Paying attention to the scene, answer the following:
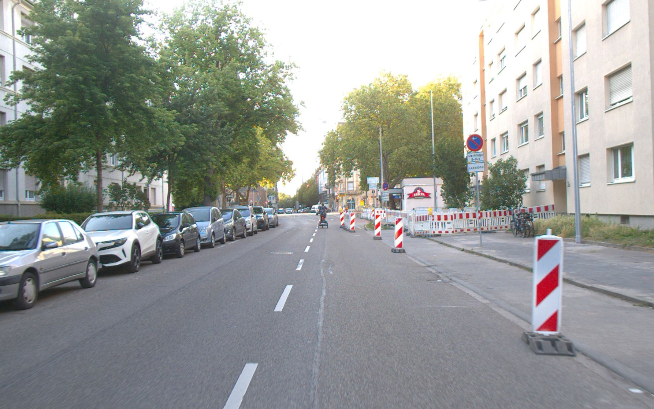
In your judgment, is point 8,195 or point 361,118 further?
point 361,118

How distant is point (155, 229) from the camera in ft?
56.4

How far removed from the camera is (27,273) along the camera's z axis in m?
9.68

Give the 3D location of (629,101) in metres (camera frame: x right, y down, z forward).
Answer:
(11.06, -3.60, 21.43)

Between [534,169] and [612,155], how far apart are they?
10.4 meters

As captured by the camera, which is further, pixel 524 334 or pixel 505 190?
pixel 505 190

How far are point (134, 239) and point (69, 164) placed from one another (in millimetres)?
13006

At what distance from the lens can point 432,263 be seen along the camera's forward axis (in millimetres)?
16053

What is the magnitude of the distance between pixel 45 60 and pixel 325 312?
17.0 meters

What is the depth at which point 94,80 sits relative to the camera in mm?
21602

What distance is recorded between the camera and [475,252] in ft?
61.2

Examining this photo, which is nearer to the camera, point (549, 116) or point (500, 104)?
point (549, 116)

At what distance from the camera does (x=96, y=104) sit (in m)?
23.0

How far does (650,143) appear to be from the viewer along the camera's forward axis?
65.5 feet

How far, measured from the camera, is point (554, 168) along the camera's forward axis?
30.4 meters

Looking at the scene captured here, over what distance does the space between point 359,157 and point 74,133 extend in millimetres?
54147

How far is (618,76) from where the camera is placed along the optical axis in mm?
22829

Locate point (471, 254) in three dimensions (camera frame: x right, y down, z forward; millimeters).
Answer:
(4435, 1469, 18122)

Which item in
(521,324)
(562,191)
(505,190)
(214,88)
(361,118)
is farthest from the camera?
(361,118)

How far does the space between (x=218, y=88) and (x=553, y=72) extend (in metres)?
23.1

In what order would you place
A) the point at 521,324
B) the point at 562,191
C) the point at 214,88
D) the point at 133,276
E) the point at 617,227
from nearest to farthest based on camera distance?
the point at 521,324, the point at 133,276, the point at 617,227, the point at 562,191, the point at 214,88

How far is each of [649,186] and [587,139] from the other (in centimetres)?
584

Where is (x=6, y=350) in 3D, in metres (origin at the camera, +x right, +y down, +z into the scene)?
(-3.49, 1.51, 6.52)
